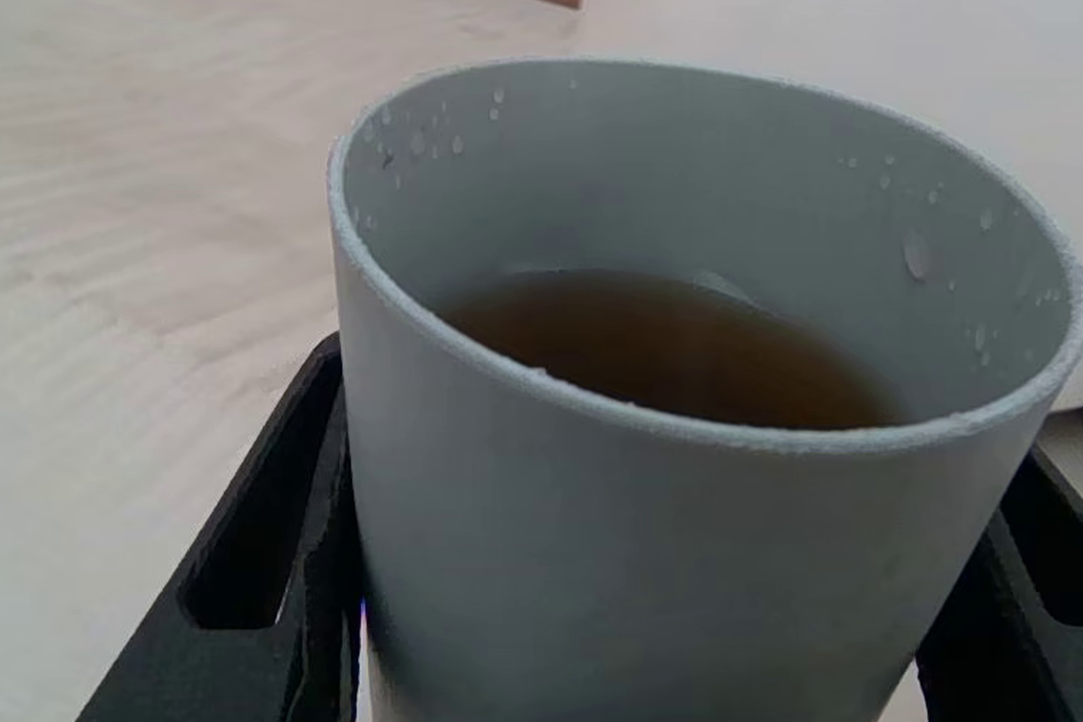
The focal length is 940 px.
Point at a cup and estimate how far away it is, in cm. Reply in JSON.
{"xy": [664, 577], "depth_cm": 7.4}
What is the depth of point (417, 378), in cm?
7.5
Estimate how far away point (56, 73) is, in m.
0.455
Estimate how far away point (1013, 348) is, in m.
0.093
